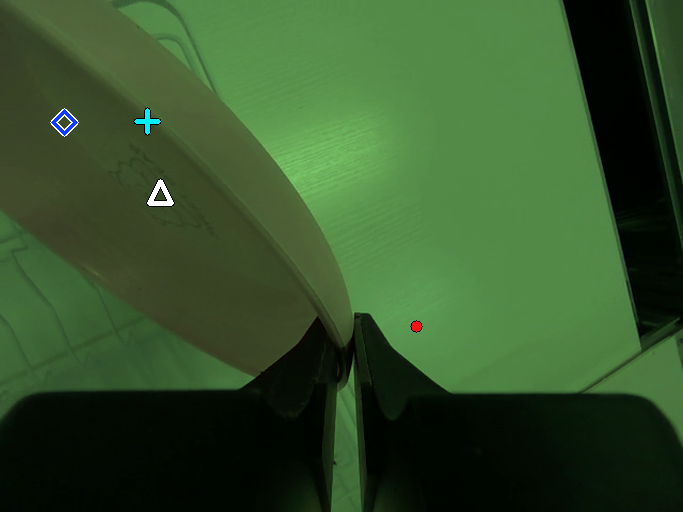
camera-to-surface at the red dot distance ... 42.1 cm
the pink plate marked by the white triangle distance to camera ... 15.3 cm
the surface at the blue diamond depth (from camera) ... 13.8 cm
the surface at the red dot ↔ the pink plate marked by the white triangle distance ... 31.5 cm
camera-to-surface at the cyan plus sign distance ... 7.8 cm
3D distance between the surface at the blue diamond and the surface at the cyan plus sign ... 8.5 cm
